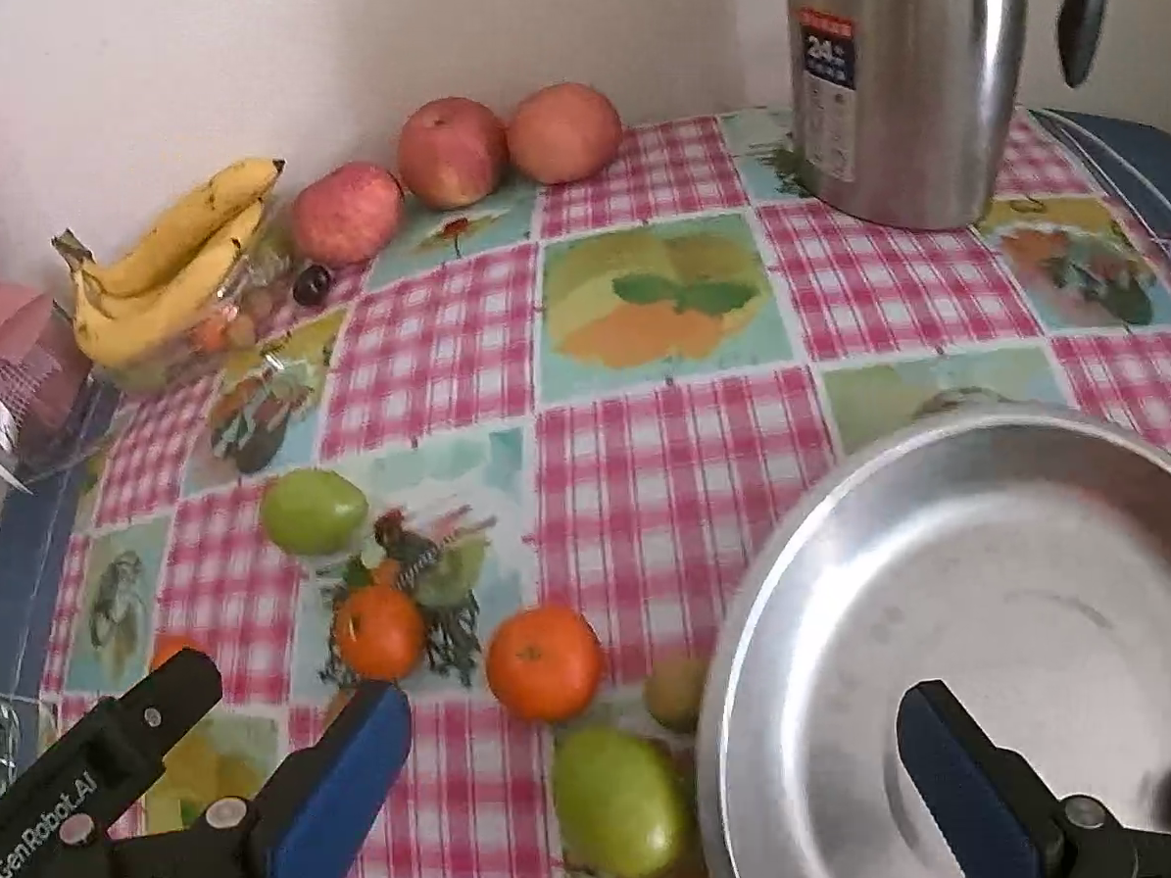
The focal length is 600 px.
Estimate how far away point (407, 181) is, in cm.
33.2
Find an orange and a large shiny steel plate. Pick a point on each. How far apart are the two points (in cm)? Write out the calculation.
Orange: pixel (546, 658), depth ≈ 18.1 cm
Large shiny steel plate: pixel (1031, 557), depth ≈ 19.4 cm
Difference in the image plane ≈ 17.9 cm
Depth difference = 19.4 - 18.1 = 1.3 cm
Distance = sqrt(difference in the image plane^2 + depth difference^2) = sqrt(17.9^2 + 1.3^2) = 17.9 cm
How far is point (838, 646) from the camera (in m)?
0.195
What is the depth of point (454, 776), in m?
0.199
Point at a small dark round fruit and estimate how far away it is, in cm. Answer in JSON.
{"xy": [312, 283], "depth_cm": 32.8}
